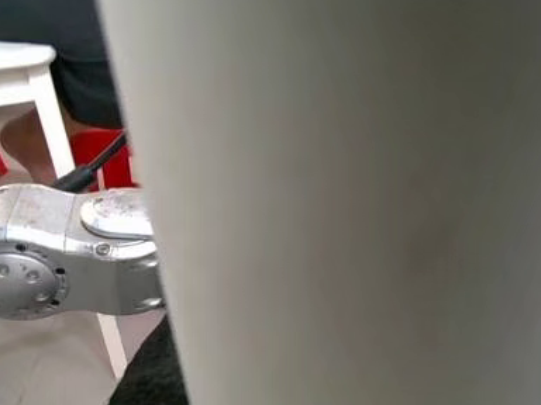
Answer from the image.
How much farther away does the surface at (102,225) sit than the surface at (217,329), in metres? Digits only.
0.19
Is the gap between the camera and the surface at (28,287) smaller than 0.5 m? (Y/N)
Y
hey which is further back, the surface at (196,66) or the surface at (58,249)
surface at (58,249)
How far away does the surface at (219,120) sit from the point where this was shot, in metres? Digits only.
0.06
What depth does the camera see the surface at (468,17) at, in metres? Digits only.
0.05
